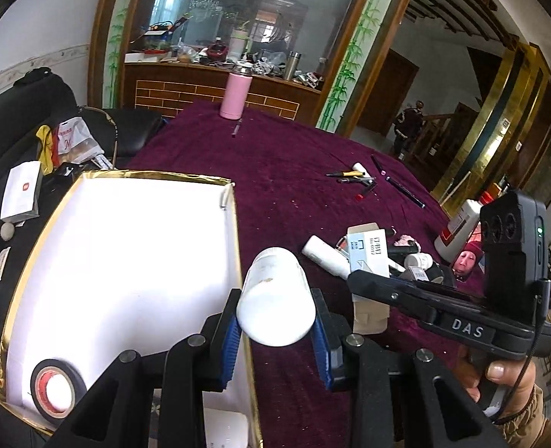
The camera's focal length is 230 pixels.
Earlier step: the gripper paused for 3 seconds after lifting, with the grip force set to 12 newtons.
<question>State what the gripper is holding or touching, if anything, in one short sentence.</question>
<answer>The gripper is holding a white, rounded object between its black fingers.</answer>
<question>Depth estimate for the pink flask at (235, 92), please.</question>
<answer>Approximately 584 millimetres.</answer>
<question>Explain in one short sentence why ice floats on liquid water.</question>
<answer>Ice floats because it is less dense than liquid water.</answer>
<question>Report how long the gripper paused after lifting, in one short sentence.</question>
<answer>The gripper paused for 3 seconds after lifting.</answer>
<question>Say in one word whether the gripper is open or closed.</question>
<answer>Closed</answer>
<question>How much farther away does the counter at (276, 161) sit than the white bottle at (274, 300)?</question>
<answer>The counter at (276, 161) is farther by 422 millimetres.</answer>
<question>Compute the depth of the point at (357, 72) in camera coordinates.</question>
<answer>I'd estimate 1236 millimetres.</answer>
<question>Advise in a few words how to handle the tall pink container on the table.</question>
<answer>Grip its sides and keep upright.</answer>
